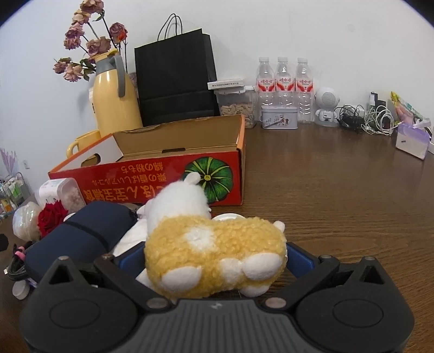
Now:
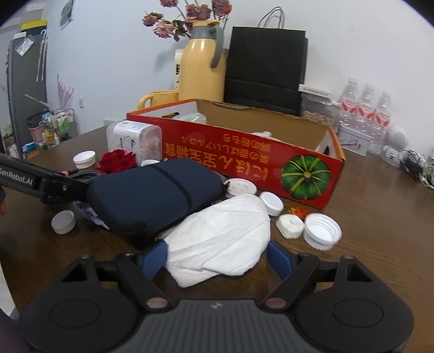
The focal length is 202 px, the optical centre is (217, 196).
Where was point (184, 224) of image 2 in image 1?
hidden
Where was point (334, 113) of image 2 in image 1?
[252, 98]
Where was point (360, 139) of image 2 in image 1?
[286, 114]
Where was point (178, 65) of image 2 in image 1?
[92, 104]
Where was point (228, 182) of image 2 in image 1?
[138, 210]
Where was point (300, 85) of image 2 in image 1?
[209, 84]
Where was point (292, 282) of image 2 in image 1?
on the gripper
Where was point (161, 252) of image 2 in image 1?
hidden
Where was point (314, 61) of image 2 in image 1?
[221, 54]
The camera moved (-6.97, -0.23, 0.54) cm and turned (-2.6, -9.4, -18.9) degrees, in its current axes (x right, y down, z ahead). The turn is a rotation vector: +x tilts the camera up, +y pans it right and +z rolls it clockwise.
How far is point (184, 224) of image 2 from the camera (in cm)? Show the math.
Match in image 1: hidden, so can't triangulate
Depth ≈ 15.8 cm
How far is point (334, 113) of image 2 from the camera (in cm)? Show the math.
Match in image 1: (252, 98)
Lens distortion: too large to triangulate
Depth ≈ 47.5 cm
